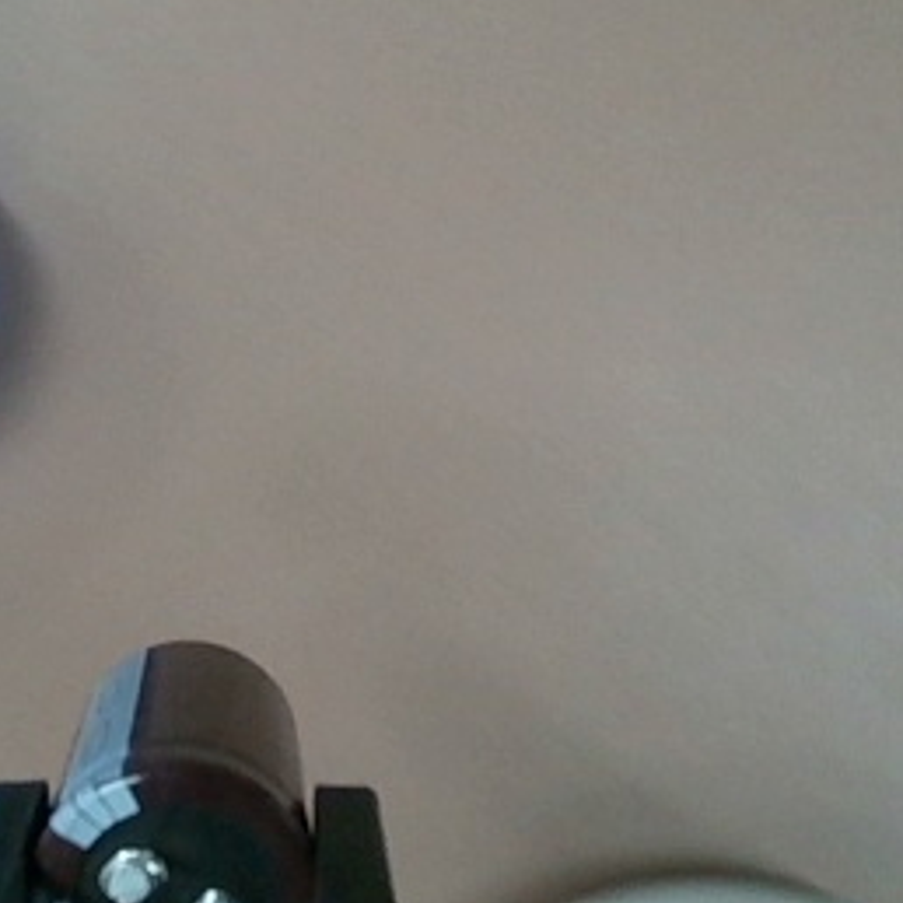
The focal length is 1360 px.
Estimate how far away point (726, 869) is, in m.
0.334
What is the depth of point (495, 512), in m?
0.323
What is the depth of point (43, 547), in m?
0.328
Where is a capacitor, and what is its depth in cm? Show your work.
Position in the image: (176, 848)
Edge pixels: (43, 836), (309, 836)
Apparent span = 309 - 43 = 266 px
Physical span ≈ 2.8 cm
Depth = focal length · physical span / apparent span = 1360 · 2.8 / 266 = 14.3 cm
